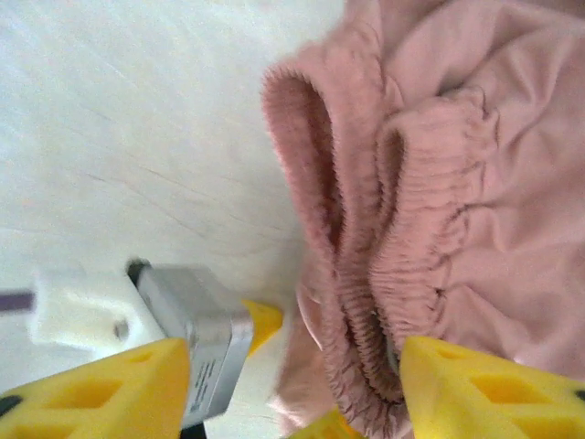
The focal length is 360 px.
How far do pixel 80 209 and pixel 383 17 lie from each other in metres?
0.212

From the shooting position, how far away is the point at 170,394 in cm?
8.1

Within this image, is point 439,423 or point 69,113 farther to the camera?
point 69,113

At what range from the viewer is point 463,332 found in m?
0.172

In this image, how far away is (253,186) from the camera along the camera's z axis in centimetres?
21.0

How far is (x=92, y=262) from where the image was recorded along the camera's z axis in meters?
0.248

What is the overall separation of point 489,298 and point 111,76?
233 millimetres

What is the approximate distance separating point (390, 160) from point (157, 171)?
0.462 feet

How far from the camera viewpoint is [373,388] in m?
0.168

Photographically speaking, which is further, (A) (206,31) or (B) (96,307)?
(A) (206,31)

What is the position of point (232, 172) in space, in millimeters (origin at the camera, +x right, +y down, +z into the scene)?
(-32, -28, 210)

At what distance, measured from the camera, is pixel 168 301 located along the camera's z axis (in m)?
0.109

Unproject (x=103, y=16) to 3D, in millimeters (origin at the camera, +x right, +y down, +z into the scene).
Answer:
(-100, -110, 192)

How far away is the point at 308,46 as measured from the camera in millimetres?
181

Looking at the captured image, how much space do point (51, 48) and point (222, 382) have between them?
206mm

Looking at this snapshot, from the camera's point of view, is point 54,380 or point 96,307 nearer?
point 54,380

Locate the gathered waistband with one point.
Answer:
(416,248)

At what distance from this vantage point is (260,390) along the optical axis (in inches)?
10.25
